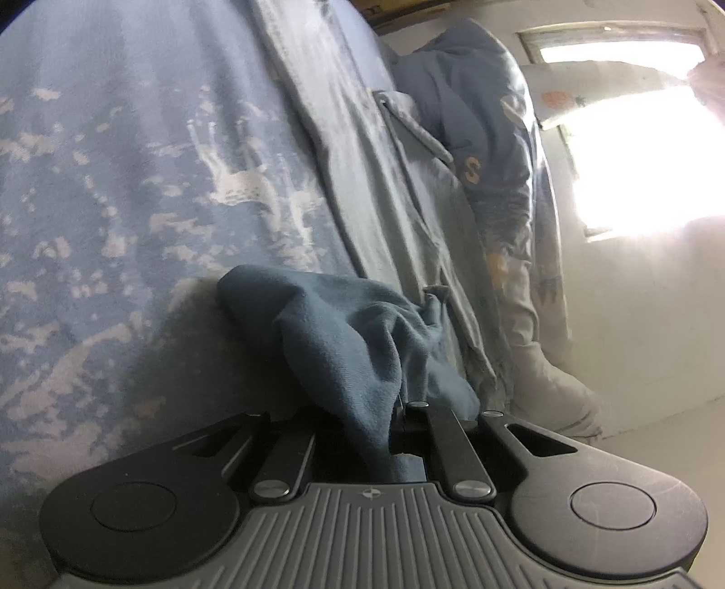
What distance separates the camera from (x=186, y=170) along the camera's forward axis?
0.115 meters

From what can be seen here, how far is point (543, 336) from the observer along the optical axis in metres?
0.986

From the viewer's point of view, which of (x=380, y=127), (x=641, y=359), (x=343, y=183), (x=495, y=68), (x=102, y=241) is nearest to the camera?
(x=102, y=241)

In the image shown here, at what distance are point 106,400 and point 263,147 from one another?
0.478ft

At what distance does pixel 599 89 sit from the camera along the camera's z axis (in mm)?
854

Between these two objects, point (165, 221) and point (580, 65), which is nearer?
point (165, 221)

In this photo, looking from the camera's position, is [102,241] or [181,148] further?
[181,148]

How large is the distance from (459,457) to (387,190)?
0.998 ft

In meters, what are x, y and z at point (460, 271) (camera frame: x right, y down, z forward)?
(0.179, -0.076, 0.656)

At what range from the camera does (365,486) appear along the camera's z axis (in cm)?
6.1

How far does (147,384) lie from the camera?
0.286 feet

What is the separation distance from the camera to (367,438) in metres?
0.090

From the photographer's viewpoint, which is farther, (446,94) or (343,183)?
(446,94)

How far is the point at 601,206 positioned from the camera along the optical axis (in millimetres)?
1186

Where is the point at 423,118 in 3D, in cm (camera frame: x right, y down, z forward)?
(11.5, -41.5, 64.4)

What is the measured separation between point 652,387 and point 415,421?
1.962 metres

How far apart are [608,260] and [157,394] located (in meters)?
1.584

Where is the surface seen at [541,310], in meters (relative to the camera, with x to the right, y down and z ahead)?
(0.522, 0.003, 0.936)

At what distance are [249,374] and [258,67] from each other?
0.597 ft

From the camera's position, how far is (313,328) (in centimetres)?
9.6

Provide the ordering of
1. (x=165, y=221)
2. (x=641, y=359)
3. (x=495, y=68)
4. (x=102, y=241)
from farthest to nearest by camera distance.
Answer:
1. (x=641, y=359)
2. (x=495, y=68)
3. (x=165, y=221)
4. (x=102, y=241)

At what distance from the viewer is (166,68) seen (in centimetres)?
10.0

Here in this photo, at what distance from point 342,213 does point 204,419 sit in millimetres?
162
